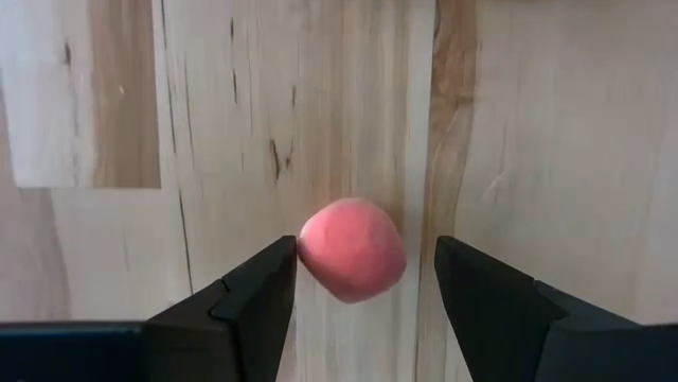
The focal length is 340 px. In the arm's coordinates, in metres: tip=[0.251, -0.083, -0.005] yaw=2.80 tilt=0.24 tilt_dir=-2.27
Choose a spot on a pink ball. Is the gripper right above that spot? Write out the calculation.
Pink ball: pixel (352, 248)
Going straight down, the gripper lands at: (372, 253)
Error right in the picture ≈ -0.007 m
Error up in the picture ≈ 0.004 m
Picture right, in the arm's axes = (cos(yaw), sin(yaw)) = (cos(2.80), sin(2.80)) = (-0.942, 0.335)
Picture up, in the arm's axes = (-sin(yaw), cos(yaw)) = (-0.335, -0.942)
Move = error right × picture right + error up × picture up = -0.007 × (-0.942, 0.335) + 0.004 × (-0.335, -0.942) = (0.005, -0.006) m
New position = tip + move = (0.251, -0.083) + (0.005, -0.006) = (0.256, -0.089) m
Length of the move = √(0.005² + (-0.006)²) = 0.008 m
Lined up (within 0.02 m)? 0.008 < 0.02, so yes
